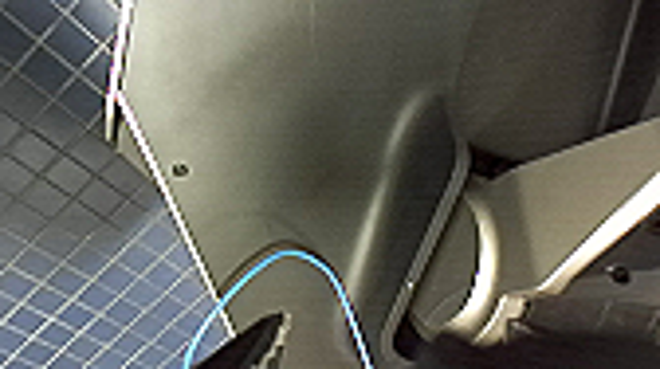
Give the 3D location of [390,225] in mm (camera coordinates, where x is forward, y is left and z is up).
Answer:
(268, -50, -24)

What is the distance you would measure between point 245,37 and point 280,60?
1.02 inches

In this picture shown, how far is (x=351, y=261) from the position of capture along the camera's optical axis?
279mm

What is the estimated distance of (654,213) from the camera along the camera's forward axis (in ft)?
0.539

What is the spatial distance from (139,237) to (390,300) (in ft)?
1.511

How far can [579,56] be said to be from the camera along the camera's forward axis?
32.2 cm

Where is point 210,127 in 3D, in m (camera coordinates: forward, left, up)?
(0.231, 0.076, 0.044)

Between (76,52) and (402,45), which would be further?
(76,52)

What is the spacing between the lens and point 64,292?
57.7 centimetres

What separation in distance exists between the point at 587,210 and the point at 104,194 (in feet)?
1.921

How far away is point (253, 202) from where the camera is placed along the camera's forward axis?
0.825 feet

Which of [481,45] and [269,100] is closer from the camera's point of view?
[269,100]

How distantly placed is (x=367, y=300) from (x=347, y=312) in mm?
19

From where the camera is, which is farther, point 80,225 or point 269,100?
point 80,225

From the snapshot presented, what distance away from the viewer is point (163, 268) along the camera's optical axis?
23.56 inches

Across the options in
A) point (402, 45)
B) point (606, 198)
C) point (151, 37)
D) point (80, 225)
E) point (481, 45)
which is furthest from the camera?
point (80, 225)

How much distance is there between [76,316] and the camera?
59.8 cm

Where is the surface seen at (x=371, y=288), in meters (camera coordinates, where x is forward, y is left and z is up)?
(0.280, -0.037, -0.075)

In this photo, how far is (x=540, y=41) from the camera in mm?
310

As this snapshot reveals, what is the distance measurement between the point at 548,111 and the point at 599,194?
0.180 metres

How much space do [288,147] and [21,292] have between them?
1.941 ft

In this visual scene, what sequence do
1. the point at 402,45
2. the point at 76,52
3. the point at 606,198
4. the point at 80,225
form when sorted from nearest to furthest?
the point at 606,198, the point at 402,45, the point at 76,52, the point at 80,225

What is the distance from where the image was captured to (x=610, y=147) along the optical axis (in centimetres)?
17.5
